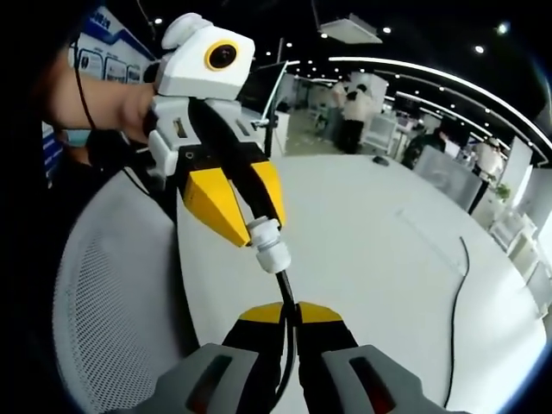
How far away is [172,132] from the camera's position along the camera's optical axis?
0.297 ft

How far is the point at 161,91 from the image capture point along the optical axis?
89mm

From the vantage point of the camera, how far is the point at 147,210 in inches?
11.20

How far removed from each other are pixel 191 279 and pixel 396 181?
83.1cm

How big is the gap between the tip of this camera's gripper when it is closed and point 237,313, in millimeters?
147

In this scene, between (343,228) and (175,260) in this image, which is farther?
(343,228)

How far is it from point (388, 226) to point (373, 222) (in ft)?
0.149

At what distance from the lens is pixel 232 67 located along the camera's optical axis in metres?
0.112

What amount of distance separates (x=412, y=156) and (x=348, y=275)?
224.9 cm

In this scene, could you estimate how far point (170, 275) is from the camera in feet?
0.845

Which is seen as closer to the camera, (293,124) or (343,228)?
(343,228)

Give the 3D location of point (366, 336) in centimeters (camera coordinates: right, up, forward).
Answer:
(12.2, -18.3, 20.8)

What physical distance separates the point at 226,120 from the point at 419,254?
48.0 centimetres

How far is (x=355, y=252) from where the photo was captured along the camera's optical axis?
0.347 metres

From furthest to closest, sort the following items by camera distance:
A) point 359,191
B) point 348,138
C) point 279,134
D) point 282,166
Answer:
point 348,138 → point 279,134 → point 282,166 → point 359,191

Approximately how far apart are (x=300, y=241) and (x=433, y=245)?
0.395 metres

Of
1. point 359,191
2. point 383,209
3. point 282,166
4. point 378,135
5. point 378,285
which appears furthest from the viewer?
point 378,135

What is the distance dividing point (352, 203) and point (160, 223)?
1.593 feet

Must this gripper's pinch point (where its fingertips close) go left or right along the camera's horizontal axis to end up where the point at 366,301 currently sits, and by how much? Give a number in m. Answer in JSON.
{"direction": "right", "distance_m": 0.134}

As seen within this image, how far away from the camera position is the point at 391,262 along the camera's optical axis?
331 millimetres

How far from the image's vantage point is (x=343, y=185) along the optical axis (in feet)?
1.902

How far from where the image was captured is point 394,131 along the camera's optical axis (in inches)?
85.90

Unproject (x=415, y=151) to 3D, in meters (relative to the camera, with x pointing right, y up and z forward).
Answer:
(1.633, 0.790, 1.752)

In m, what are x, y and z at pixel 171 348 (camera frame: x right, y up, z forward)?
(-0.153, -0.180, 0.160)

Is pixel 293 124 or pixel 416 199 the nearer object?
pixel 416 199

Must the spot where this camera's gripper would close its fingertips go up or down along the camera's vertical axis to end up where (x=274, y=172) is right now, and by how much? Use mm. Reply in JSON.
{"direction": "up", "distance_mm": 91}

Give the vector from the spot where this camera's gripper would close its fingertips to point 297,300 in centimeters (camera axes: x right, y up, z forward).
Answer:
(1.6, -6.9, 13.0)
